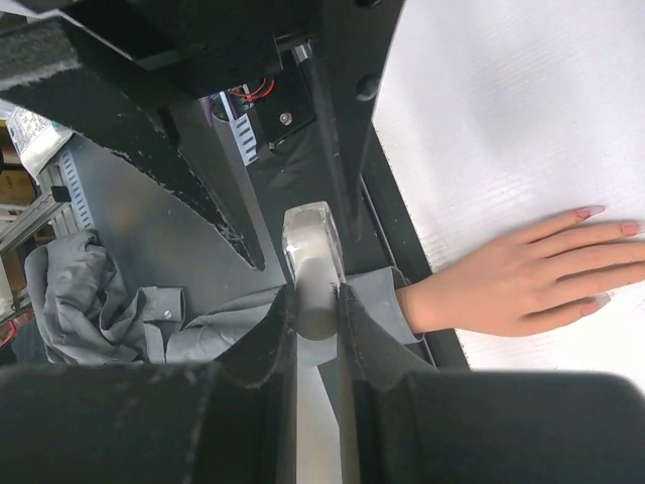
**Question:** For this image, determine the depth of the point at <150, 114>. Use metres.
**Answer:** 0.109 m, roughly.

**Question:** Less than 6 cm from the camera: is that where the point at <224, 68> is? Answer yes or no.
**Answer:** No

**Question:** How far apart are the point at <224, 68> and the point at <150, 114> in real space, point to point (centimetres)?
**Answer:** 4.0 cm

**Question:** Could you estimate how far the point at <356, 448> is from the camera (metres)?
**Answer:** 0.060 m from the camera.

